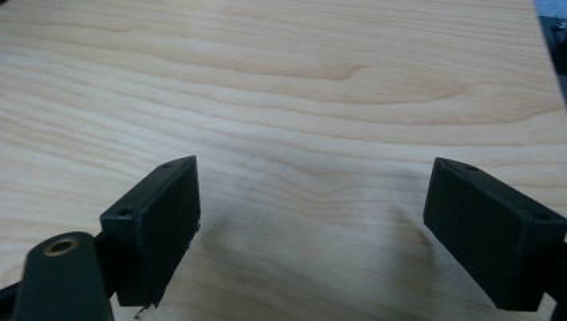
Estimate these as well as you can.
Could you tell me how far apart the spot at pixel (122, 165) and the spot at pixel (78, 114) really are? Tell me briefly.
Around 0.040m.
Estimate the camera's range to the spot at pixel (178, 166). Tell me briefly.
Close to 0.082m.
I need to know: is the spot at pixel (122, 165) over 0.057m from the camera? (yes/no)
yes
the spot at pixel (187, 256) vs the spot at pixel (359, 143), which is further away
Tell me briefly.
The spot at pixel (359, 143), I'd say.
